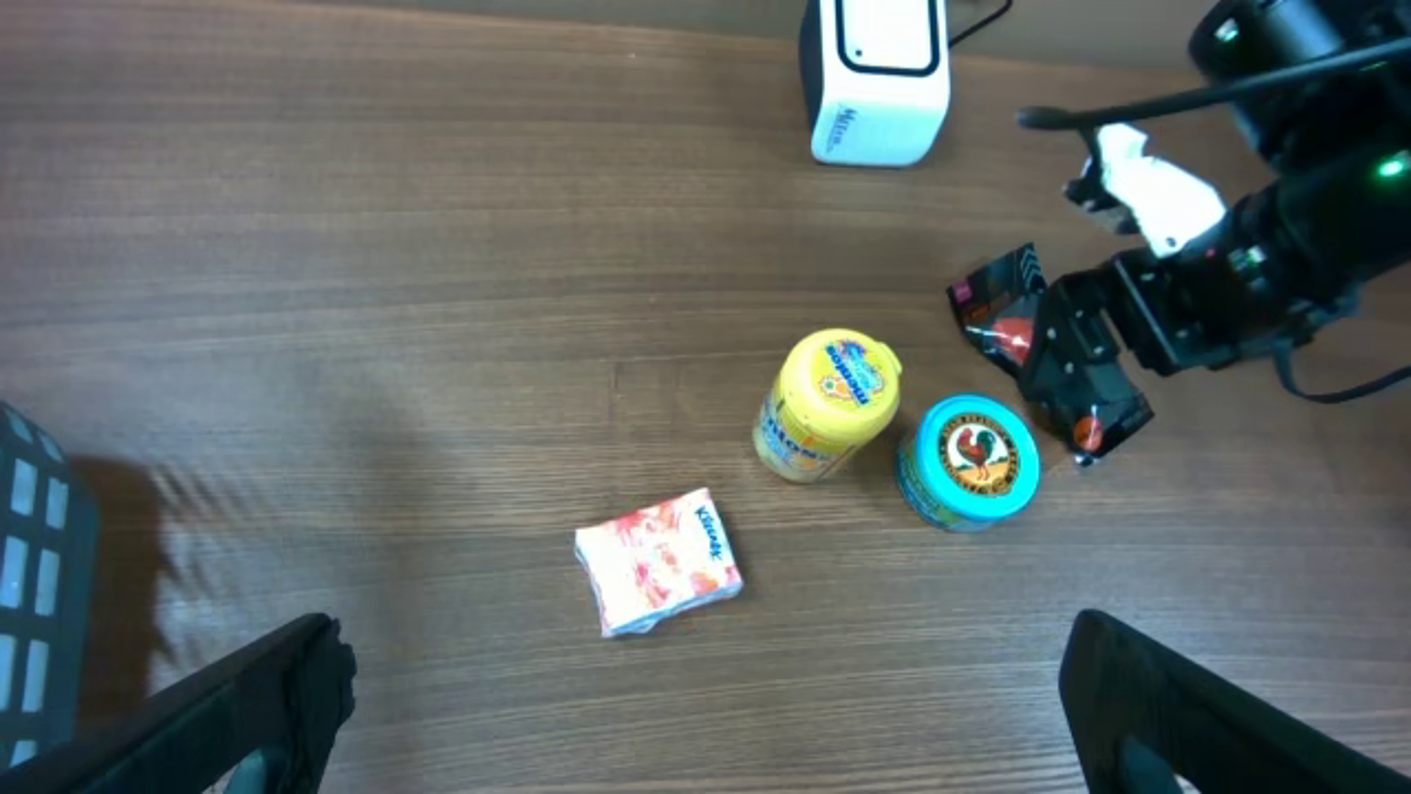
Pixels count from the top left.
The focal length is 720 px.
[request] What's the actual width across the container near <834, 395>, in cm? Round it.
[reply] about 5 centimetres
